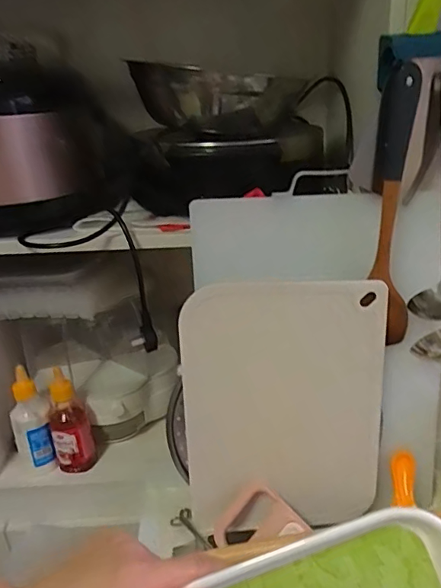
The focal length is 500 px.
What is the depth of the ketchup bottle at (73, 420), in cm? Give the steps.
Edges: (55, 368), (81, 472)
Real size ≈ 16.6 cm
Size in pixels = √((81 − 55)² + (472 − 368)²) = 107 px
Distance from the camera = focal length × real size ÷ size in pixels = 500 × 16.6 ÷ 107 = 77.6 cm
